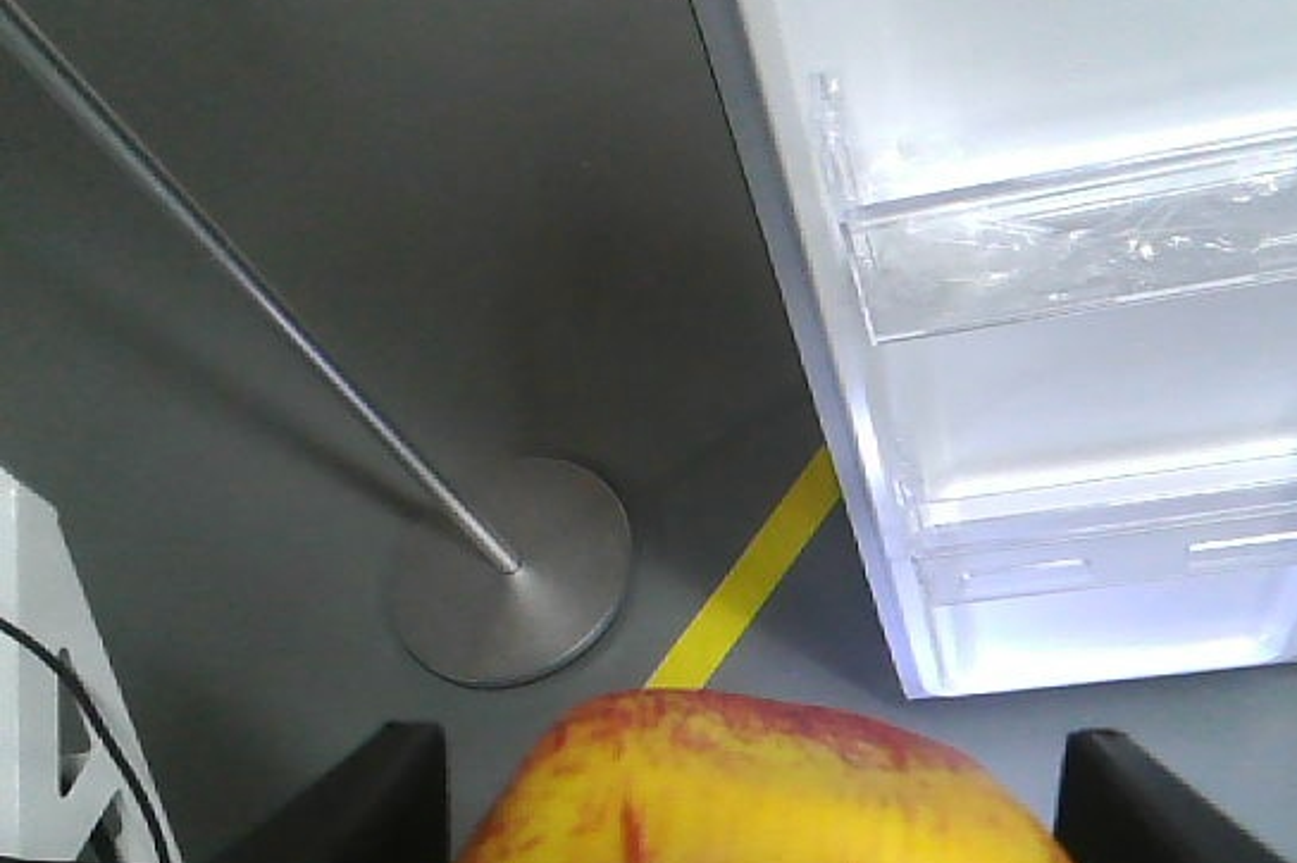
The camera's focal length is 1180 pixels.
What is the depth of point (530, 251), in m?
1.553
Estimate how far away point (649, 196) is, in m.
1.554
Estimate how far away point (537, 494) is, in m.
1.307
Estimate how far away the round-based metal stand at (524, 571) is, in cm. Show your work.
Actual span ~ 26.9 cm
Opposite edges: (406, 644), (624, 511)
Span in pixels = sqrt((624 - 406)**2 + (644 - 511)**2) = 255 px
Distance from the camera = focal length * actual span / span in pixels = 1180 * 26.9 / 255 = 124.5 cm
